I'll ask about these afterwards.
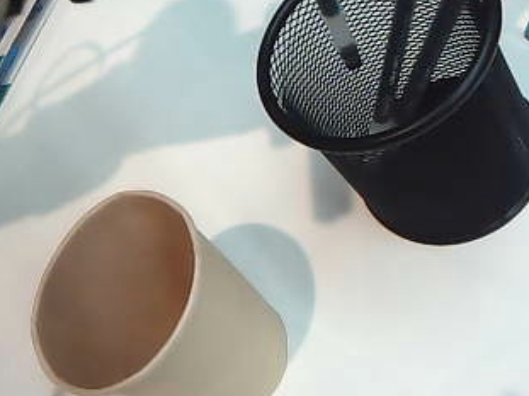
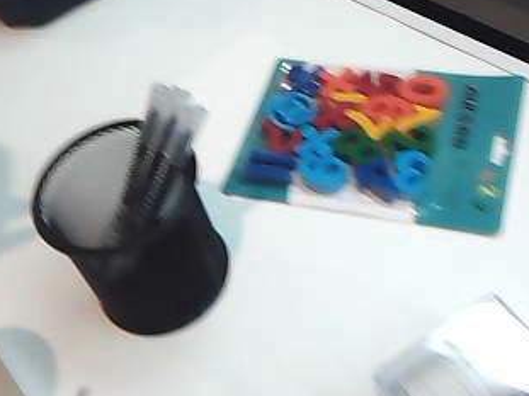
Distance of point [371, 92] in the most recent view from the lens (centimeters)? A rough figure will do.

53

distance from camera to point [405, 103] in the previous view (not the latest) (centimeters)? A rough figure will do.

31

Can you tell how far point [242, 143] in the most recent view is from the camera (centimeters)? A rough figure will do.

54

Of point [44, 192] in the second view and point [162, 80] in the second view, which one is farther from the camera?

point [162, 80] in the second view

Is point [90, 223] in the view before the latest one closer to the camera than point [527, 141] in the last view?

Yes

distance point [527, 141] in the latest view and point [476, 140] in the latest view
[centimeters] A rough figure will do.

3

